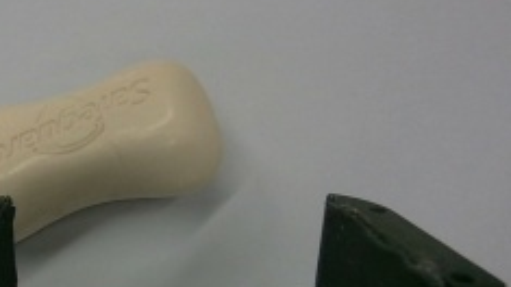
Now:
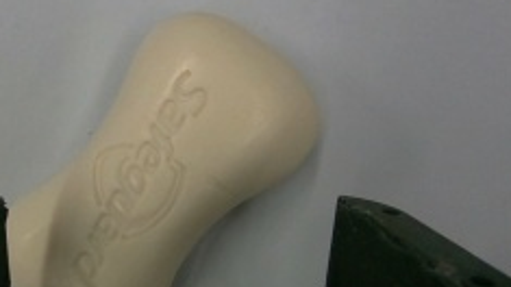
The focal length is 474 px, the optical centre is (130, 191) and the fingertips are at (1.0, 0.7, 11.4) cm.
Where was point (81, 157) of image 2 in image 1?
[47, 96]
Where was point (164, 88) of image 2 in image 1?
[125, 86]
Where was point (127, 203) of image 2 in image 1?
[53, 130]
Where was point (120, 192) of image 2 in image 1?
[54, 122]
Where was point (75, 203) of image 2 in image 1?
[22, 116]
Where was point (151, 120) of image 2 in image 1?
[105, 93]
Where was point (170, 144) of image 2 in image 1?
[105, 111]
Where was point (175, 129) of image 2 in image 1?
[115, 104]
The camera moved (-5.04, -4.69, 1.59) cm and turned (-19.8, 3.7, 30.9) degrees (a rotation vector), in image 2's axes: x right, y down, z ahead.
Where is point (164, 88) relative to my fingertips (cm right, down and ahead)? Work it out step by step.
Same point in image 1: (125, 86)
Lens distortion: small
Without the rotation = (125, 86) rotated by (19.8, -3.7, -30.9) degrees = (-17, -71)
Disparity in x = -17 - 164 = -181 px
Pixels from centre = -17 - 130 = -147 px
Depth = (focal length * move right - pixels from centre * move ahead) / disparity = (474 * (-5.04) - (-147) * 1.59) / (-181) = (-2388.96 - (-233.73)) / (-181) = -2155.23 / (-181) = 11.9 cm
Right of the camera = (x - centre x) * depth / focal length = (164 - 130) * 11.9 / 474 = 0.9 cm
Down from the camera = (y - centre y) * depth / focal length = (88 - 191) * 11.9 / 474 = -2.6 cm
Offset = (right, down, depth) - fingertips = (0.9, -2.6, 11.9) - (1.0, 0.7, 11.4) = (-0.1, -3.3, 0.5) cm
Is that point where the fingertips would close? no
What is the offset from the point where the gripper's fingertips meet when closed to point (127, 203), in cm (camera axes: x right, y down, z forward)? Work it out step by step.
Same point in image 1: (53, 130)
Lens distortion: small
Without the rotation = (53, 130) rotated by (19.8, -3.7, -30.9) degrees = (-56, 20)
Disparity in x = -56 - 127 = -183 px
Pixels from centre = -56 - 130 = -186 px
Depth = (focal length * move right - pixels from centre * move ahead) / disparity = (474 * (-5.04) - (-186) * 1.59) / (-183) = (-2388.96 - (-295.74)) / (-183) = -2093.22 / (-183) = 11.4 cm
Right of the camera = (x - centre x) * depth / focal length = (127 - 130) * 11.4 / 474 = -0.1 cm
Down from the camera = (y - centre y) * depth / focal length = (203 - 191) * 11.4 / 474 = 0.3 cm
Offset = (right, down, depth) - fingertips = (-0.1, 0.3, 11.4) - (1.0, 0.7, 11.4) = (-1.1, -0.4, 0.0) cm
Is that point where the fingertips would close? yes
